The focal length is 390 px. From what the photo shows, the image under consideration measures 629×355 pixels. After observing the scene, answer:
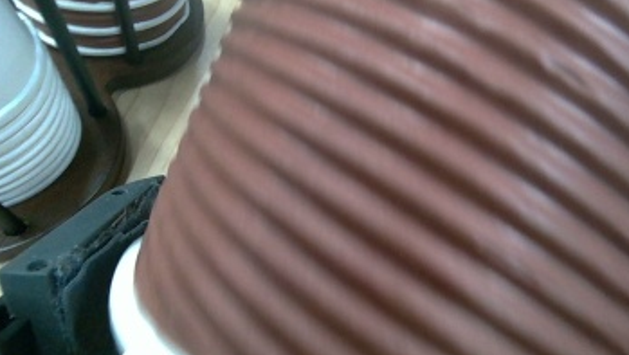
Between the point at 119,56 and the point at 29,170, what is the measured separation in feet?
0.262

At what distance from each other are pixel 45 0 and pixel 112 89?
2.96 inches

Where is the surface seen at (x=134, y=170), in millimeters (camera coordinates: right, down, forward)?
(-89, -3, 195)

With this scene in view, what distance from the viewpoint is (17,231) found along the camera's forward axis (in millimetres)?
158

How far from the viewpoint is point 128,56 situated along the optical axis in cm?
20.6

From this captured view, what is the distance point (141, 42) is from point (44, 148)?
78 millimetres

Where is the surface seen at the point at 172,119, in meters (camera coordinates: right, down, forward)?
(-0.077, -0.031, 0.213)

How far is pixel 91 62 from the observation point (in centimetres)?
20.6

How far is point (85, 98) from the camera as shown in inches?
7.14

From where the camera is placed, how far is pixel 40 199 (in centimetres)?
16.8

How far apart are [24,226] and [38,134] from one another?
0.040 m

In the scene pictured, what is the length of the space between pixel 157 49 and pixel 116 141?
60 mm

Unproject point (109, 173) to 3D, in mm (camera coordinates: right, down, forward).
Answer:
(-94, -2, 181)

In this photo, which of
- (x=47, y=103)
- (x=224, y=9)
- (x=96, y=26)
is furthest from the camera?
(x=224, y=9)

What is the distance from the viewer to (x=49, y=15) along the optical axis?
14.2cm

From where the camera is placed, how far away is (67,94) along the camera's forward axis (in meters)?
0.173

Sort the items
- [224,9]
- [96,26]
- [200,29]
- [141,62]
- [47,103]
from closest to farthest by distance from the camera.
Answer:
[47,103], [96,26], [141,62], [200,29], [224,9]

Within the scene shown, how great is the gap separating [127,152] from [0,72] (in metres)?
0.072

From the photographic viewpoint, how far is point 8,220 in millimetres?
151

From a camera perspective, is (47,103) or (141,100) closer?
(47,103)

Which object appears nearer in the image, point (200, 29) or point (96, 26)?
point (96, 26)

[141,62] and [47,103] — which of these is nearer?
[47,103]

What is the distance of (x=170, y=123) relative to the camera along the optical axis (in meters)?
0.212
